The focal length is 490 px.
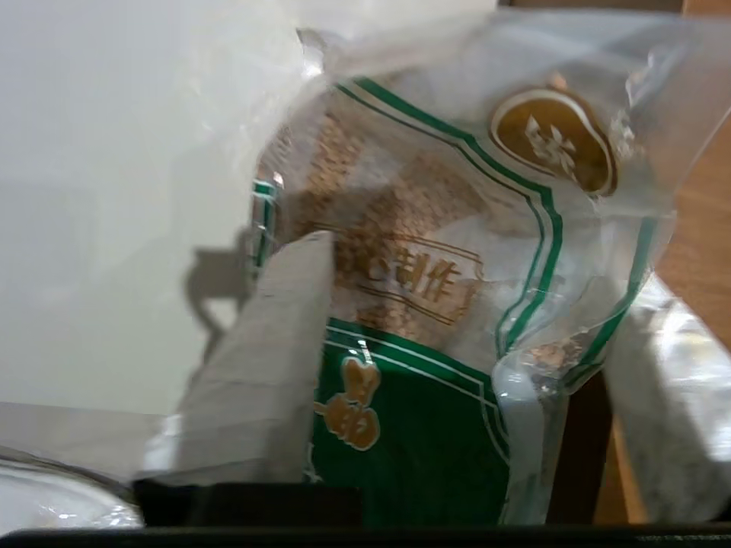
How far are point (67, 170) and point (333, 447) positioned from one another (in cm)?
22.0

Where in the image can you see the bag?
(442, 250)

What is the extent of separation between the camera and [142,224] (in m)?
0.251

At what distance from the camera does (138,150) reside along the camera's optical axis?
0.822ft

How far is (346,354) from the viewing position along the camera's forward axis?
0.317 feet

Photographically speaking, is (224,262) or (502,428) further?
(224,262)

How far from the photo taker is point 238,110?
252mm

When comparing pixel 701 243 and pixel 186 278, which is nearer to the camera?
pixel 701 243

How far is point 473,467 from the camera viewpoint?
0.290 ft

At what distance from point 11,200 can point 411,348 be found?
0.787ft

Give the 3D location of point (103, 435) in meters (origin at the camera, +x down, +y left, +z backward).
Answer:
(0.079, 0.127, -0.250)

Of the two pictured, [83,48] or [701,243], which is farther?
[83,48]

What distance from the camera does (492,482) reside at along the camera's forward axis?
88 millimetres

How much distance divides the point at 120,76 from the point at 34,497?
206mm

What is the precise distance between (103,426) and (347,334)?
206 millimetres

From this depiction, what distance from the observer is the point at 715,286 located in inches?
4.45

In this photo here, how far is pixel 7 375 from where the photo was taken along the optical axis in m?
0.249

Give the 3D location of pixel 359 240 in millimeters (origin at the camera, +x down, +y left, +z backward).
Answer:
(-7, 1, -98)
